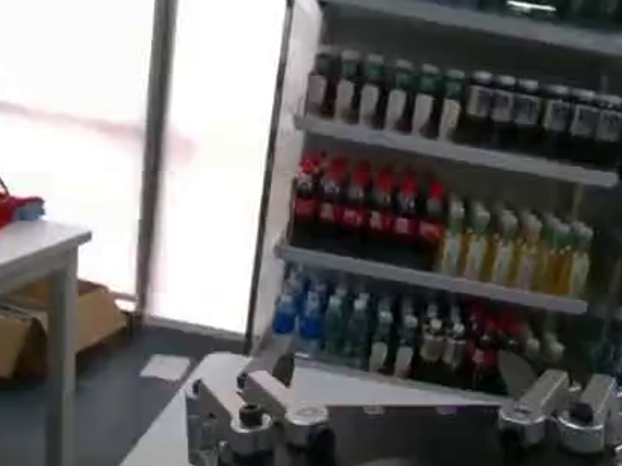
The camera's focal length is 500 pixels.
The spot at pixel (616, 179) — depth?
1256 mm
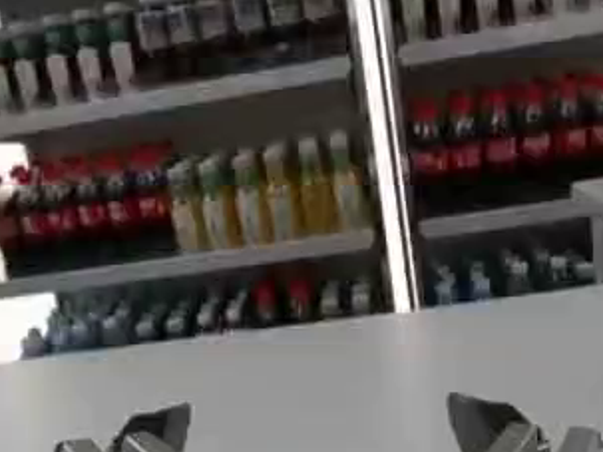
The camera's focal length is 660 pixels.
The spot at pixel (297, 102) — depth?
1711 mm
